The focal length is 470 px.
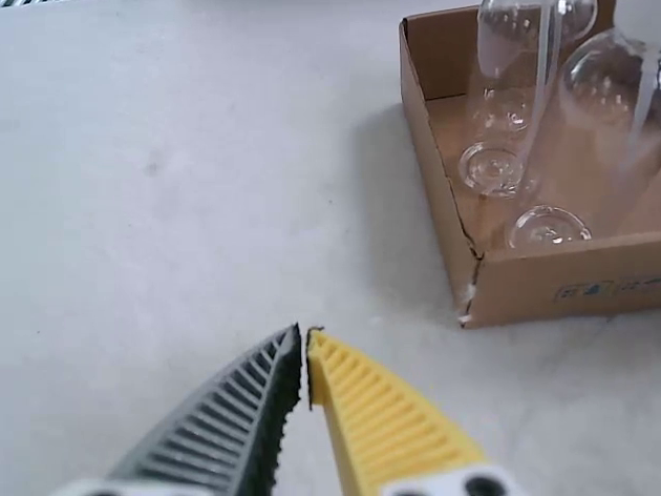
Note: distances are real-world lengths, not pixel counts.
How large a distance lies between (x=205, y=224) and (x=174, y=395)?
9.0 centimetres

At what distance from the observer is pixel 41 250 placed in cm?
25.1

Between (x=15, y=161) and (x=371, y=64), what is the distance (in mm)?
234

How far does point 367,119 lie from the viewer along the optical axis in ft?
0.93

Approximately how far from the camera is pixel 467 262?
169mm

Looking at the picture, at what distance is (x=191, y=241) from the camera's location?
243mm

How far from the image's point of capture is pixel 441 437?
0.09 m

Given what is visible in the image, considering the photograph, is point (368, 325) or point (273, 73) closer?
point (368, 325)

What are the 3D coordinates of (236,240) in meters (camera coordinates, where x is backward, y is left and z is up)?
(-0.241, 0.048, 0.004)

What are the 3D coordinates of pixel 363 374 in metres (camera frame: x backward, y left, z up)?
(-0.111, -0.008, -0.030)

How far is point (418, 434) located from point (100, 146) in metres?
0.28

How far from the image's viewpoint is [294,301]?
0.22 meters

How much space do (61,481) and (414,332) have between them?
15.0 centimetres

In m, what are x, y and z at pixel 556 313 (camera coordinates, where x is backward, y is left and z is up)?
(-0.189, -0.090, -0.026)

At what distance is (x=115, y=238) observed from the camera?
25.1 cm

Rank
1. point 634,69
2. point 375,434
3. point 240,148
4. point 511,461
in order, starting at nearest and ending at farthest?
point 375,434
point 634,69
point 511,461
point 240,148

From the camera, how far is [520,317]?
191mm

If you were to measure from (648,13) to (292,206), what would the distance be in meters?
0.17

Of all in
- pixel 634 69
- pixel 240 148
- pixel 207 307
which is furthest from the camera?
pixel 240 148

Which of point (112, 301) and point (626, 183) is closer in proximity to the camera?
point (626, 183)

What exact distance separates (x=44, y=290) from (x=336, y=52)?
232 mm

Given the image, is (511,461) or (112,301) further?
(112,301)

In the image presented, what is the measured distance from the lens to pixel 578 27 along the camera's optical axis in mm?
162
